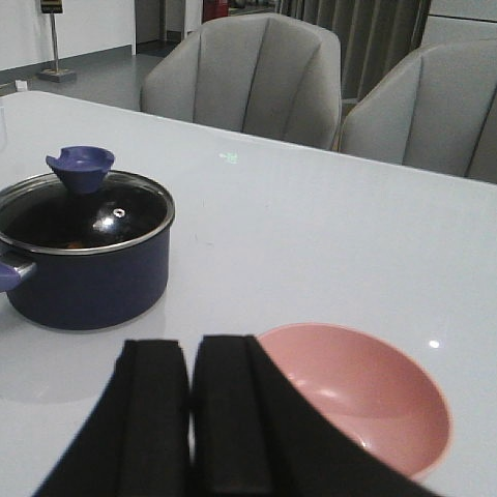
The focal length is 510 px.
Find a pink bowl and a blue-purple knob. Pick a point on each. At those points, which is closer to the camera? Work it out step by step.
Pink bowl: at (366, 387), depth ~ 37.3 cm
Blue-purple knob: at (81, 168), depth ~ 44.0 cm
Depths: 37.3 < 44.0
Closer: pink bowl
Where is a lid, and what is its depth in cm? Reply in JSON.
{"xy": [113, 212], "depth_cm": 46.5}
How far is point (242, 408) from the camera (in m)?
0.089
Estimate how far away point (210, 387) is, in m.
0.094
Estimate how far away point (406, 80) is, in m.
1.028
